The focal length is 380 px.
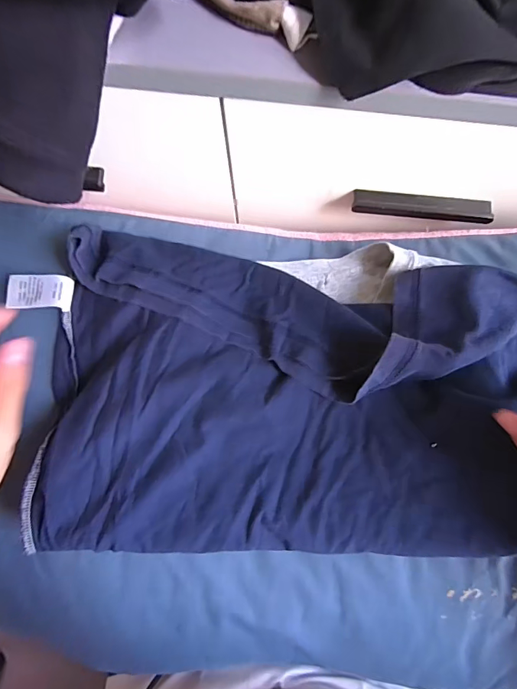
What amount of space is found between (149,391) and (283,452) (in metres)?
0.118

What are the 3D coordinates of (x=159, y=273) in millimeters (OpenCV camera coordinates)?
(-82, -57, 338)

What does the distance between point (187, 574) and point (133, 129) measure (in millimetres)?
421

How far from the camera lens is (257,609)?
0.941 feet

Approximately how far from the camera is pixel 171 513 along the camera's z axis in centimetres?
28.0

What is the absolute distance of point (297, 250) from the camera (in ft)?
1.314

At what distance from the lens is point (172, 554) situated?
296 millimetres

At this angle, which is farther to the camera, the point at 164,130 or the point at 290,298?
the point at 164,130

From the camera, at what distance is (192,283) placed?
0.338m

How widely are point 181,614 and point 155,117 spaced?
46.3 centimetres

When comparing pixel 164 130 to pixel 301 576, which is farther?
pixel 164 130

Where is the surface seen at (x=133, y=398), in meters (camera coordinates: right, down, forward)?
(-0.094, 0.044, 0.296)

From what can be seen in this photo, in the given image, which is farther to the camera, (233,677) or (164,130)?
(164,130)

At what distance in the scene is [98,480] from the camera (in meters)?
0.278

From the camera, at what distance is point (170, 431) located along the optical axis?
0.972 ft

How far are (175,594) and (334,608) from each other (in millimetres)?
133

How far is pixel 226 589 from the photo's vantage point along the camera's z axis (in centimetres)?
29.0

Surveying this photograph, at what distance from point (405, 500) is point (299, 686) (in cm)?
20.3

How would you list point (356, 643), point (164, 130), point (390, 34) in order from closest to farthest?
1. point (390, 34)
2. point (356, 643)
3. point (164, 130)

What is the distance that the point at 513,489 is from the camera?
26.1cm

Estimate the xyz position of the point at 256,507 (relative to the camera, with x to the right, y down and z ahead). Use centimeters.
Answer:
(-0.1, 13.1, 28.6)

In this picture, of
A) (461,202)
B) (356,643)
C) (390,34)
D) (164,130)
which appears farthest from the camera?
(164,130)

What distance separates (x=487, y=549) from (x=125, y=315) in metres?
0.344
